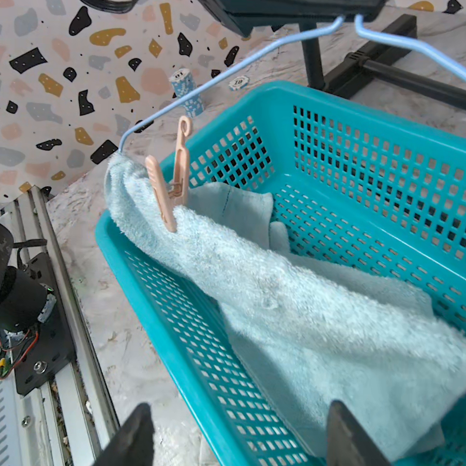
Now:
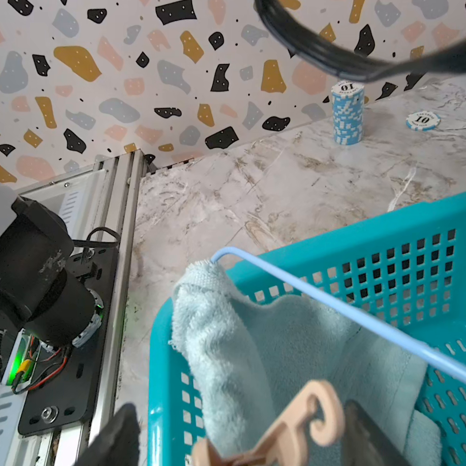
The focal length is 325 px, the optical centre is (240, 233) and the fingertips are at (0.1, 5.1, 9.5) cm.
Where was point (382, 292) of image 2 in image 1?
[230, 170]
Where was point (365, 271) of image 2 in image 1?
[213, 158]
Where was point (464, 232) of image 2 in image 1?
[255, 115]
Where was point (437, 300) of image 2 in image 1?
[264, 165]
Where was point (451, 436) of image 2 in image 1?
[296, 228]
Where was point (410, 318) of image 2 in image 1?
[256, 183]
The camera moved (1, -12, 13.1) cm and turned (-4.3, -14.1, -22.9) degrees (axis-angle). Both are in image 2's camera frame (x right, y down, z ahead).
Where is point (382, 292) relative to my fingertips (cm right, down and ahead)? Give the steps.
Match in image 1: (230, 170)
Lens distortion: small, but non-square pixels can throw off triangulation
Estimated depth ≈ 24.3 cm
Right of the camera ≈ 10.6 cm
Down from the camera ≈ 4.1 cm
Offset = (right, down, depth) − fingertips = (10.6, 4.1, 24.3) − (0.1, 5.1, 9.5) = (10.5, -1.0, 14.8) cm
Between the fingers? no
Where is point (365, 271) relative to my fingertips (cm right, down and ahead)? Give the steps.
Match in image 1: (213, 158)
Lens distortion: small, but non-square pixels can throw off triangulation
Estimated depth ≈ 23.2 cm
Right of the camera ≈ 9.0 cm
Down from the camera ≈ 2.5 cm
Offset = (right, down, depth) − fingertips = (9.0, 2.5, 23.2) − (0.1, 5.1, 9.5) = (8.9, -2.6, 13.7) cm
Between the fingers? no
